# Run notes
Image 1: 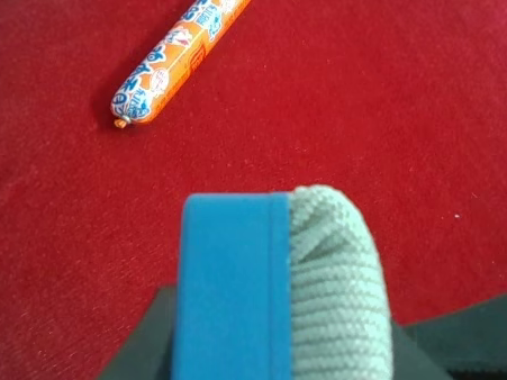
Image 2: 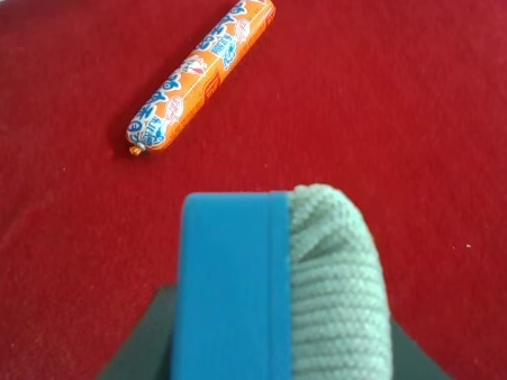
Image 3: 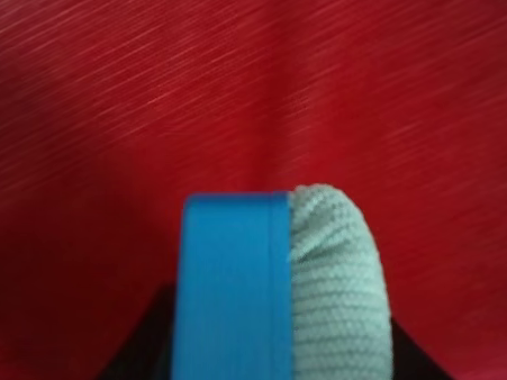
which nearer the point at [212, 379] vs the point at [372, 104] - the point at [212, 379]
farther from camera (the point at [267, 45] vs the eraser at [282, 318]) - the point at [267, 45]
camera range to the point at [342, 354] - 3.3 inches
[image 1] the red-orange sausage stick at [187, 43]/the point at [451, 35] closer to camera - the red-orange sausage stick at [187, 43]
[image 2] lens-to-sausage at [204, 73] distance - 17.8 inches
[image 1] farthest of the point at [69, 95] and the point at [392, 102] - the point at [392, 102]
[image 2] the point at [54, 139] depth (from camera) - 16.2 inches
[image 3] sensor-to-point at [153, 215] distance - 7.1 inches
